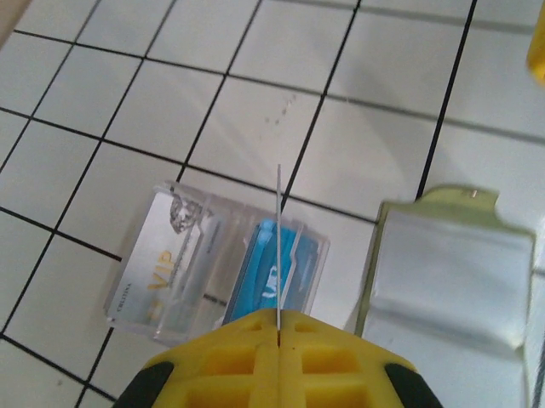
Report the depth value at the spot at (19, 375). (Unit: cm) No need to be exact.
Roughly 28 centimetres.
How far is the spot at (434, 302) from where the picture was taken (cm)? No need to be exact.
Maybe 23 centimetres.
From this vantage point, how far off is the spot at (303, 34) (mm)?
Approximately 324 millimetres.
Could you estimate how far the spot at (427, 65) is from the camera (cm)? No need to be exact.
Estimated at 29 centimetres.
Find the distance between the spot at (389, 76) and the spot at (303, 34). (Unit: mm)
Around 94 millimetres, point to point.
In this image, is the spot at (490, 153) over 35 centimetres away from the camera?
No.
